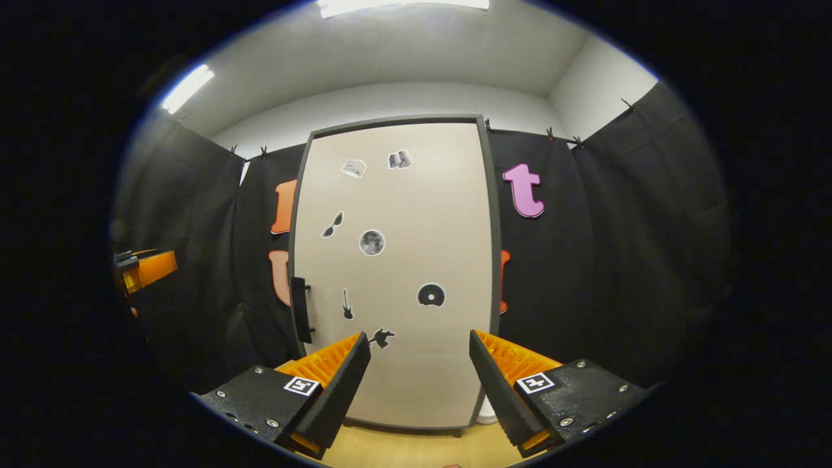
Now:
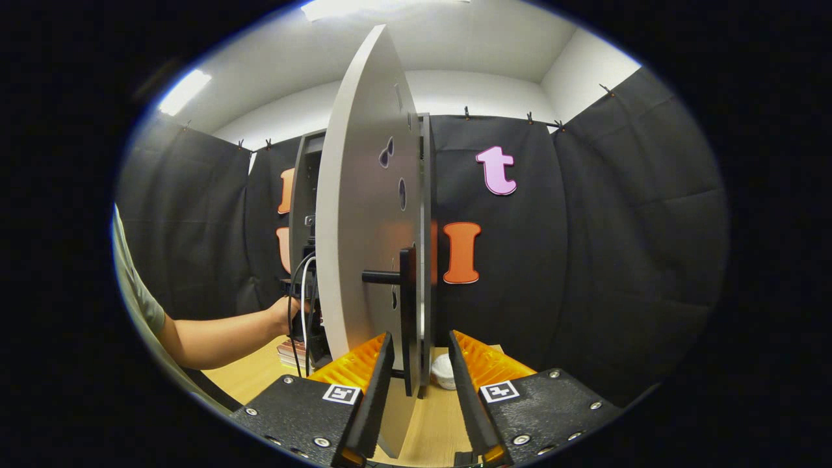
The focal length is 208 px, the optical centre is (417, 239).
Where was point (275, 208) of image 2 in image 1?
[268, 227]
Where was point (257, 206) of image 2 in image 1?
[248, 223]
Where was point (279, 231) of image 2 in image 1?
[272, 254]
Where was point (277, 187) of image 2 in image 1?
[271, 202]
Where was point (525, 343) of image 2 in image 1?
hidden
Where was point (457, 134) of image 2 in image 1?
hidden
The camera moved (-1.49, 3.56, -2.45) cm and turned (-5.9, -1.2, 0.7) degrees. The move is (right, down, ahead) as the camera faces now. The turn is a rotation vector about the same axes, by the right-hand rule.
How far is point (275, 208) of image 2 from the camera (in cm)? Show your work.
Match in image 1: (268, 227)
Lens distortion: too large to triangulate
Estimated depth ≈ 73.3 cm
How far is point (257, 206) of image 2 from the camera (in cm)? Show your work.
Match in image 1: (248, 223)
Lens distortion: too large to triangulate
Estimated depth ≈ 72.1 cm
